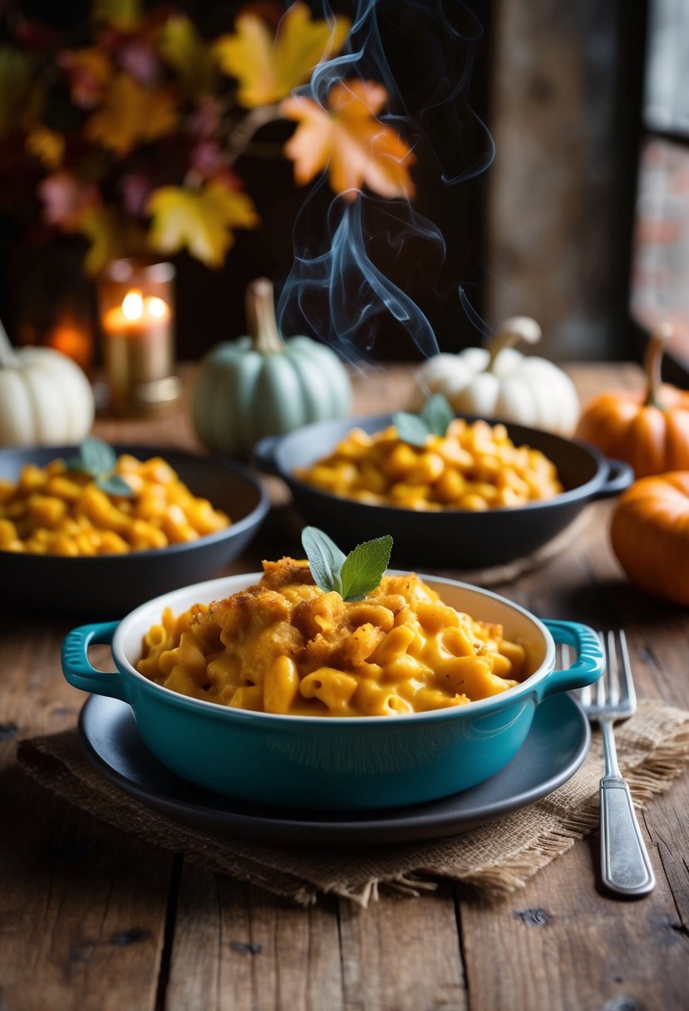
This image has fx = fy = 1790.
farthest of the black cast iron skillet at (445, 524) and the teal ceramic baking dish at (332, 743): the black cast iron skillet
farthest of the dark gray plate at (337, 828) and the surface at (647, 732): the surface at (647, 732)
farthest of the surface at (16, 767) and the surface at (234, 753): the surface at (16, 767)
dist the silver fork at (612, 785) to the surface at (234, 753): 18.2 centimeters
the bowl of mac and cheese at (333, 683) distance to camera: 76.4 centimeters
